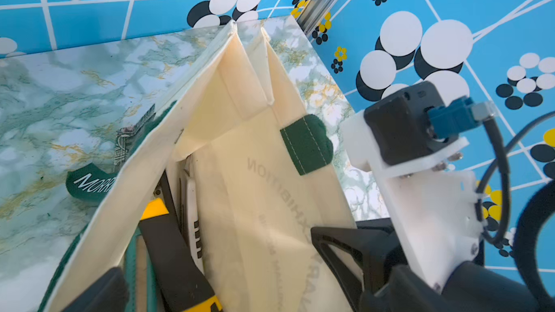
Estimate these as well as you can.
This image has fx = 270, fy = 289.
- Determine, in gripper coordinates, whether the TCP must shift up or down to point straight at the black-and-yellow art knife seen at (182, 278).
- Down.
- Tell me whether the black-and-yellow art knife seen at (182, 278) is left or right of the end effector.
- Left.
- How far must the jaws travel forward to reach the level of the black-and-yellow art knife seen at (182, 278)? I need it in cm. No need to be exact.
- Approx. 12 cm.
